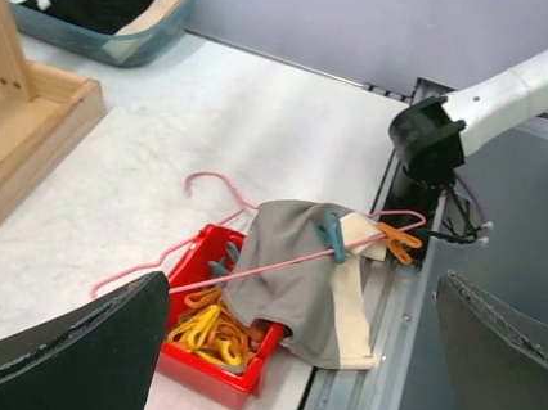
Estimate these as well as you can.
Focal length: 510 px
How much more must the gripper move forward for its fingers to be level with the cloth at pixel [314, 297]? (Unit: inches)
Around 6.3 inches to go.
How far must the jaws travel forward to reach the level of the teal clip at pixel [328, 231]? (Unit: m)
Approximately 0.266 metres.
